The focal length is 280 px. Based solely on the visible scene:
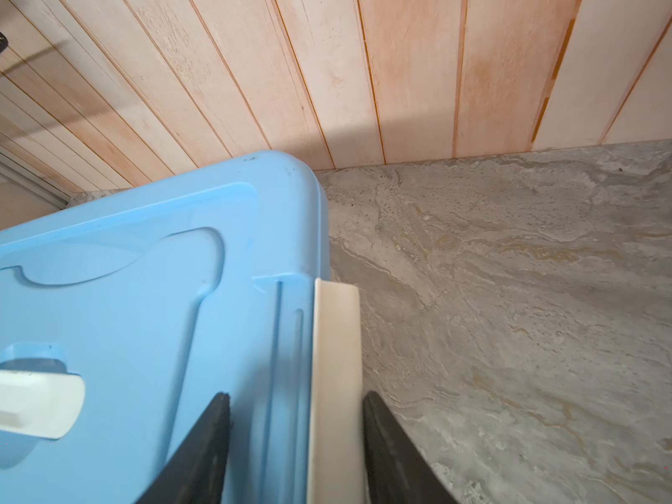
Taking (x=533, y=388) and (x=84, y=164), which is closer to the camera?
(x=533, y=388)

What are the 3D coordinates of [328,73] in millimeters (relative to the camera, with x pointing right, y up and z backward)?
(-9, 160, -267)

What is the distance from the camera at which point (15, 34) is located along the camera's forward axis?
0.274 meters

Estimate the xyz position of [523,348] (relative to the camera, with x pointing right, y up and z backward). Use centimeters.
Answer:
(13.8, -6.8, -23.7)

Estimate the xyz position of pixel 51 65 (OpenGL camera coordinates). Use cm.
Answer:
(-36.1, 22.3, -30.3)

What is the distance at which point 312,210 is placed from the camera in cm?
12.1

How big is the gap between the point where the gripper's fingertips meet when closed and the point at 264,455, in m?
0.016

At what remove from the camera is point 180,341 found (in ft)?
0.358

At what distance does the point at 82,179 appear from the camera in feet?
1.728

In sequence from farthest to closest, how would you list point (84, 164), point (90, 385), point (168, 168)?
1. point (84, 164)
2. point (168, 168)
3. point (90, 385)

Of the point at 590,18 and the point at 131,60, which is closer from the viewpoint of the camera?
the point at 590,18

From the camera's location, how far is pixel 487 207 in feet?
0.960

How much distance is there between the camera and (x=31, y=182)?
54.2 cm

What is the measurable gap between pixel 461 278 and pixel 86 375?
0.274 metres

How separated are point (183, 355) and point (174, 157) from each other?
0.403 meters

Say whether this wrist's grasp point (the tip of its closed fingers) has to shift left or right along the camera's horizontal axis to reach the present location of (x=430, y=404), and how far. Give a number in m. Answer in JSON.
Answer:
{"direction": "right", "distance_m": 0.087}

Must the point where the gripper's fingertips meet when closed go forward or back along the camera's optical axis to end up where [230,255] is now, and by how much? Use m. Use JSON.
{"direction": "forward", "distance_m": 0.028}

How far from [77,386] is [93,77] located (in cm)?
37.8

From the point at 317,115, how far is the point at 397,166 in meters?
0.109

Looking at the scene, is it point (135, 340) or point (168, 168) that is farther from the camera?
point (168, 168)

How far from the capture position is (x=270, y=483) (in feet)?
0.251

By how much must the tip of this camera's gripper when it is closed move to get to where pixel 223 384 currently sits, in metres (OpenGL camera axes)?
(-0.025, 0.005, -0.003)

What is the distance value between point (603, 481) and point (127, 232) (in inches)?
12.65

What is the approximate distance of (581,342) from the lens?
0.756 ft

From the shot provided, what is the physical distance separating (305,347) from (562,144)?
1.058 ft

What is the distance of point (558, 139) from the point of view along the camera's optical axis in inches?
11.49

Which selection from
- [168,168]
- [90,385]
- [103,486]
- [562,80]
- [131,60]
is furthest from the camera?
[168,168]
